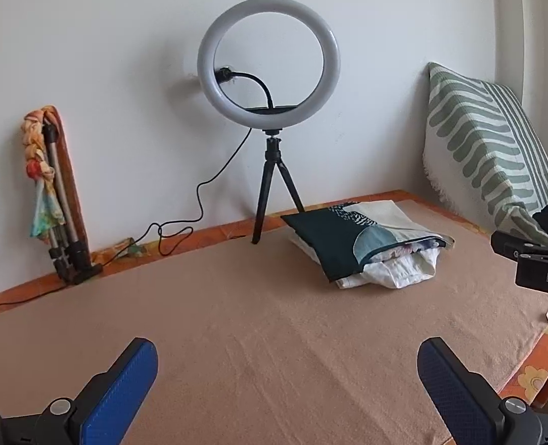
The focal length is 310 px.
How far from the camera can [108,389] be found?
0.074 meters

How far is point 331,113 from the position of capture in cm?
72.7

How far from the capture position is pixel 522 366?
288mm

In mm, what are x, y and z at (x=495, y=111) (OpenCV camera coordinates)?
(741, -398, 818)

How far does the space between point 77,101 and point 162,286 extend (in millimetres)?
386

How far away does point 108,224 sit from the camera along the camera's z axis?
596 mm

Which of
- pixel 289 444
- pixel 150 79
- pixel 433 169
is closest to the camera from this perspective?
pixel 289 444

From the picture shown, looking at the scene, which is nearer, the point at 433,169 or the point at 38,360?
the point at 38,360

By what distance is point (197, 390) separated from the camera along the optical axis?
308 millimetres

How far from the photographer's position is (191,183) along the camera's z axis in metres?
0.649

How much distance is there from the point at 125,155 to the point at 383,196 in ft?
2.266

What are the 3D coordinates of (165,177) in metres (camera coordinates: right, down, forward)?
(-0.225, -0.095, 0.618)

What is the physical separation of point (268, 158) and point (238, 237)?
6.76 inches

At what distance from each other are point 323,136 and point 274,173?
6.05 inches

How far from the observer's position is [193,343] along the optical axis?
1.236 ft

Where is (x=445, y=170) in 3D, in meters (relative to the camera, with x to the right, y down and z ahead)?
(0.497, -0.162, 0.811)

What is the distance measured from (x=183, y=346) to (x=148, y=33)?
0.550 meters

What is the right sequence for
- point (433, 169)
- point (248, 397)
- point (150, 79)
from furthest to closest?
point (433, 169) → point (150, 79) → point (248, 397)

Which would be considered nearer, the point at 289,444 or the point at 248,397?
the point at 289,444

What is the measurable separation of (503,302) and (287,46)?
65.7 cm

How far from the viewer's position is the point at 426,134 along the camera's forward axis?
2.739ft

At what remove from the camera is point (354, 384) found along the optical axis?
1.013 feet

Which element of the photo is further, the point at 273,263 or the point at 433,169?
the point at 433,169
